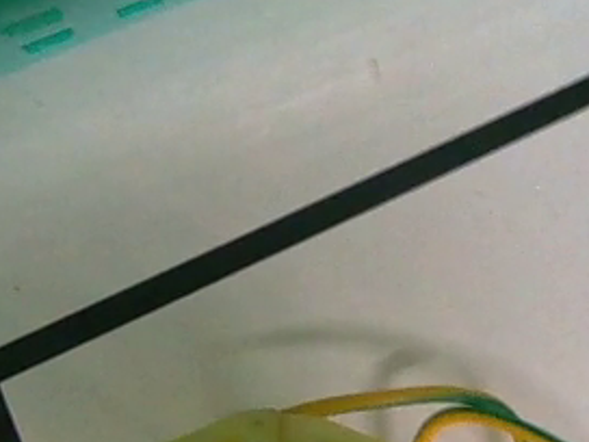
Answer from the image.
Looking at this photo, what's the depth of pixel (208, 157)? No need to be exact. Maybe 11cm.
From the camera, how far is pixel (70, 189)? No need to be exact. 11cm, roughly.
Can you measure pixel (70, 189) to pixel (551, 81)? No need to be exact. 7cm
